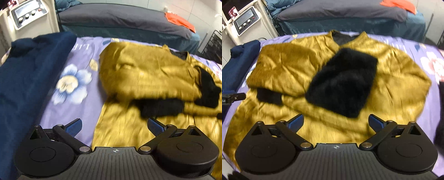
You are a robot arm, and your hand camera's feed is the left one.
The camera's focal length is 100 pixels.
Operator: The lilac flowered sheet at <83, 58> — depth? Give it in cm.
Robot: 32.1 centimetres
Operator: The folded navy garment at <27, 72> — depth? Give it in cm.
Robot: 19.1 centimetres
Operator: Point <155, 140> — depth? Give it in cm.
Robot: 7.2 centimetres
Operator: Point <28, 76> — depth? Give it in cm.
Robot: 18.1 centimetres
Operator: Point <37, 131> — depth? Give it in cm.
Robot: 7.4 centimetres
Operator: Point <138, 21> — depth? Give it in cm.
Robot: 63.3 centimetres
